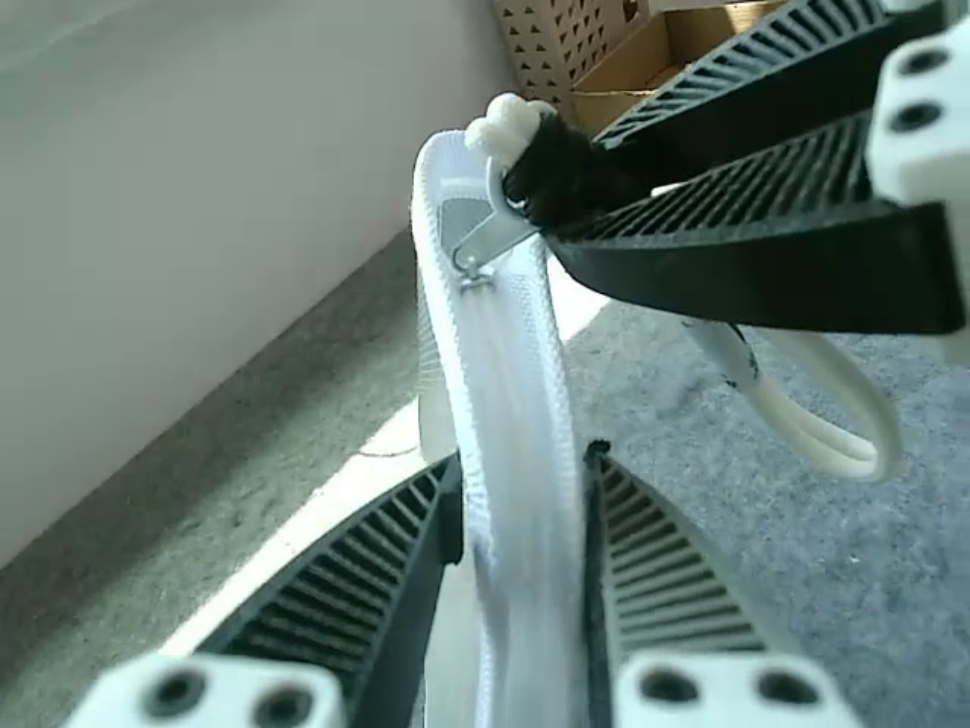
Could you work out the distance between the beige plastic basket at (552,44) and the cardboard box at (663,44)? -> 0.143 m
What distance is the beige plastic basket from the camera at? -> 0.597 m
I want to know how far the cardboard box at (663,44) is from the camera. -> 0.673 m
